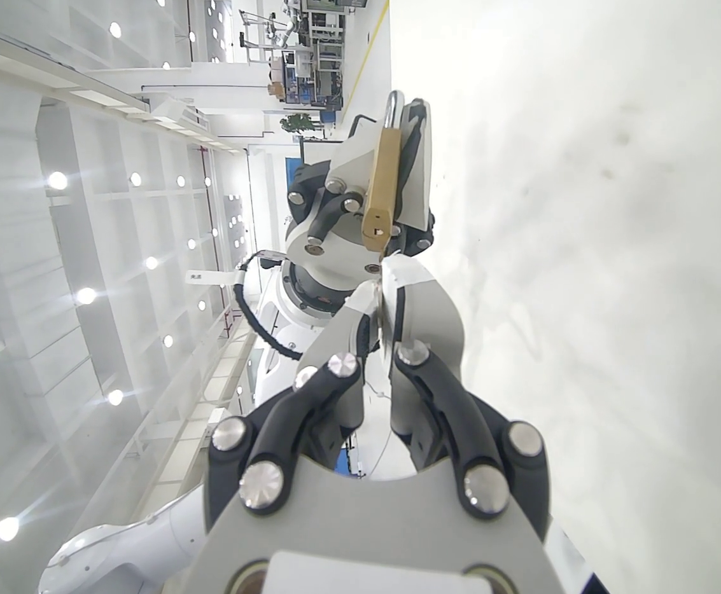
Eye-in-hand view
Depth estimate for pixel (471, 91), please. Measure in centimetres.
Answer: 26.0
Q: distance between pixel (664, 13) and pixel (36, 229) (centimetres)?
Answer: 385.6
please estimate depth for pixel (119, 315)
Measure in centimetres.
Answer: 353.3
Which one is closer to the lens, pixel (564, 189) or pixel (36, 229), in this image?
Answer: pixel (564, 189)
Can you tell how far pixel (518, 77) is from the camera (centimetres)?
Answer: 19.8
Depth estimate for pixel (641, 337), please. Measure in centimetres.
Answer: 14.0
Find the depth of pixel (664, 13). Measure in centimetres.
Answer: 10.4
